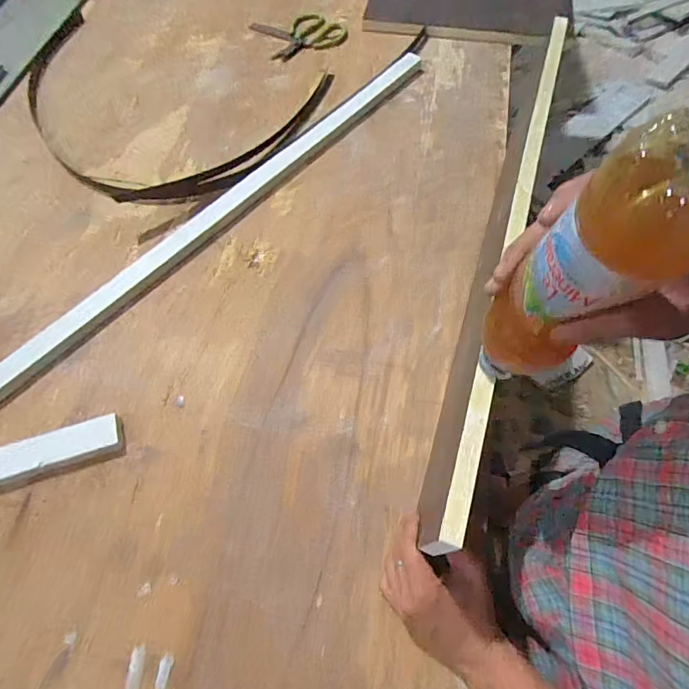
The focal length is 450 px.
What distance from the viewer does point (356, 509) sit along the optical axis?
19.40 inches

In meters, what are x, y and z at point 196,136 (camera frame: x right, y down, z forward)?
(-0.251, -0.351, 0.781)

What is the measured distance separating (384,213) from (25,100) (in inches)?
26.99

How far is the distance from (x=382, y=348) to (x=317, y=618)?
0.32 metres

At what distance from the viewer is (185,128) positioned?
0.79 metres

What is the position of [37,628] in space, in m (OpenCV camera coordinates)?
(-0.310, 0.287, 0.443)

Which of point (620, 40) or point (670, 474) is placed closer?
point (670, 474)

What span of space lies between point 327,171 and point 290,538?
55.5 cm

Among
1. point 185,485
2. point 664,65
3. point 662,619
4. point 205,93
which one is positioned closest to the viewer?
point 662,619

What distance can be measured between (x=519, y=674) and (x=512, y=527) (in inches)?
7.76

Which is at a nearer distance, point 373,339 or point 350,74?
point 373,339

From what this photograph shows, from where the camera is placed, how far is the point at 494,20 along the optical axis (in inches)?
64.57

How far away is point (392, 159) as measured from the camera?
75.8 cm

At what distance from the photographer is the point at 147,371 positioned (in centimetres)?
57.9

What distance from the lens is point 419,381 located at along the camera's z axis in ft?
1.88

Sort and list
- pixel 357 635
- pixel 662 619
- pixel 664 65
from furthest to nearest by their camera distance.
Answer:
pixel 664 65, pixel 357 635, pixel 662 619

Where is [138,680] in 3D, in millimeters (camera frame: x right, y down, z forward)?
(-197, 322, 418)

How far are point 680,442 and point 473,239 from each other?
1.459 ft

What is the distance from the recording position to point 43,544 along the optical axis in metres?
0.48

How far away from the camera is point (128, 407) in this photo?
1.804ft

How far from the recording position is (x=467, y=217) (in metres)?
0.71

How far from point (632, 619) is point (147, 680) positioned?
0.42m

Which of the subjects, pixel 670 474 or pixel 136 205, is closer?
pixel 670 474
